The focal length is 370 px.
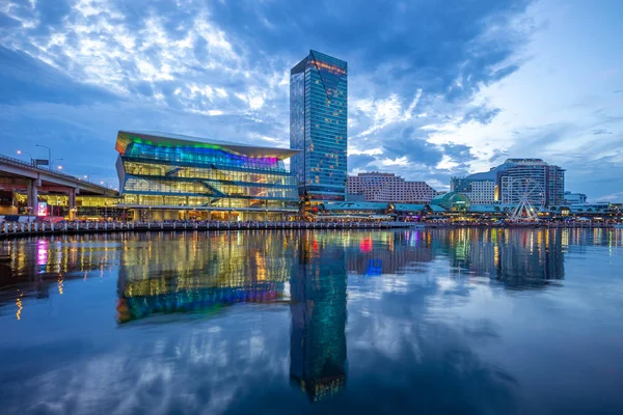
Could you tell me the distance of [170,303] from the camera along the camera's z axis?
43.7ft

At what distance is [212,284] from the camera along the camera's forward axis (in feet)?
55.3

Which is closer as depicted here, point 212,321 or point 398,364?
point 398,364

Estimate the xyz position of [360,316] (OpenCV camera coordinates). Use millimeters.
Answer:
(1605, 3565, 12086)

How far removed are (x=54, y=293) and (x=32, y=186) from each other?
70773 mm

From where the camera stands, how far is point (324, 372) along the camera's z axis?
797cm

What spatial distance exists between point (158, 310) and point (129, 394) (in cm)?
581

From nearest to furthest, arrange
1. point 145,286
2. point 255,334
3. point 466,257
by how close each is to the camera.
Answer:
1. point 255,334
2. point 145,286
3. point 466,257

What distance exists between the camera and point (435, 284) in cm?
1783

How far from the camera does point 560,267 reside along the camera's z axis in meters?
25.3

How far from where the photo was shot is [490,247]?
138ft

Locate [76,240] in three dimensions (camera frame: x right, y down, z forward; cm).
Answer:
(-3127, 435, 4938)

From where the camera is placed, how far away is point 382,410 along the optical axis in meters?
6.49

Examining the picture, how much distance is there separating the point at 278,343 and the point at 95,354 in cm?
434

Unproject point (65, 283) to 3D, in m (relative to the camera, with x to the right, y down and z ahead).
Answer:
(-11.56, 3.59, 17.48)

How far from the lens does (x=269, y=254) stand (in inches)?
1217

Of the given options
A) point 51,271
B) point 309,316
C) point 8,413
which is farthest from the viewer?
point 51,271

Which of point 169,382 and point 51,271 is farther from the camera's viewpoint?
point 51,271

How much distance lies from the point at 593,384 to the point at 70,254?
1344 inches

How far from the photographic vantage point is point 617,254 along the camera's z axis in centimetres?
3525

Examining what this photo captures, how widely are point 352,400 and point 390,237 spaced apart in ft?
199

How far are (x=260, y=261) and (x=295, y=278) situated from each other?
23.4 feet

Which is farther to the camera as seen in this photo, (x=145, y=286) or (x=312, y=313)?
(x=145, y=286)
